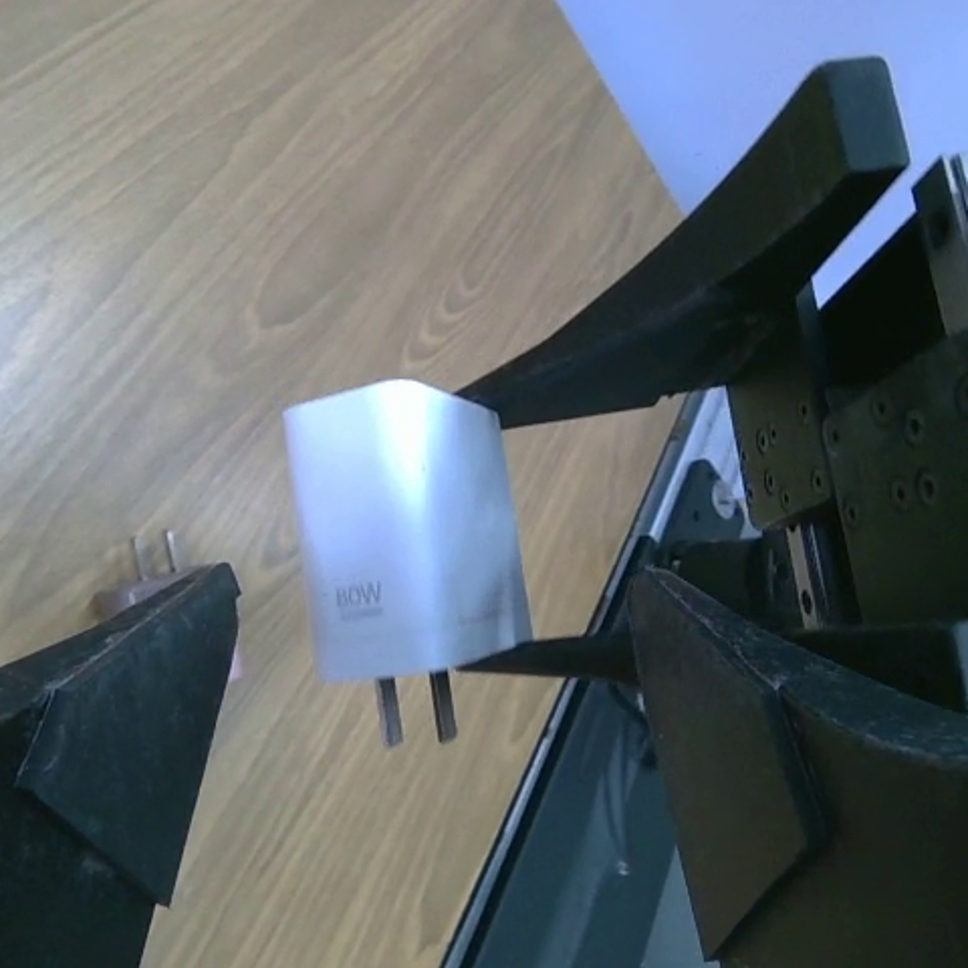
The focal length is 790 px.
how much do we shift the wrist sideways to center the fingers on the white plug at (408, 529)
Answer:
My estimate is 0.4 centimetres left.
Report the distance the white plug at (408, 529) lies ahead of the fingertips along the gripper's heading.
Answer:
0.7 centimetres from the fingertips.
